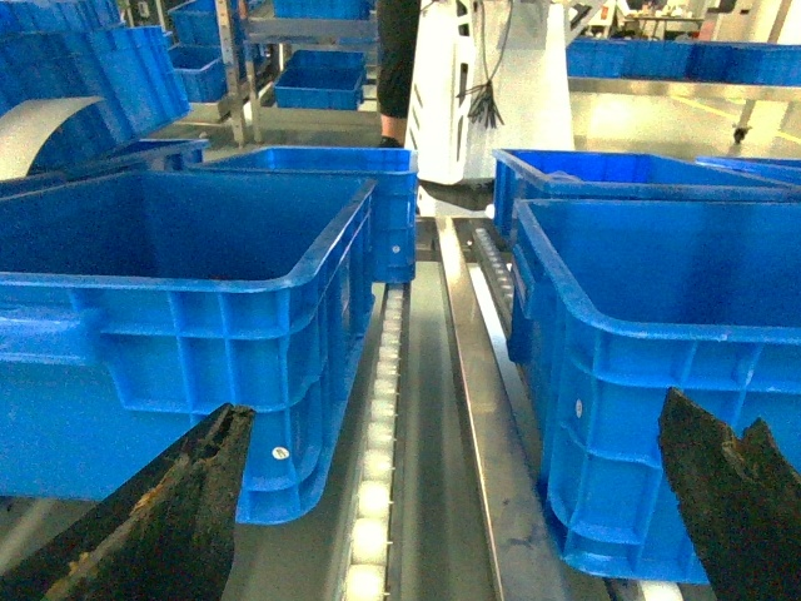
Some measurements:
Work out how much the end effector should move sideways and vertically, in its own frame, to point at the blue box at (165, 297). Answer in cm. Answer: Left by 13cm, down by 5cm.
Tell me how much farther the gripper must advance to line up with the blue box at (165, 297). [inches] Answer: About 6in.
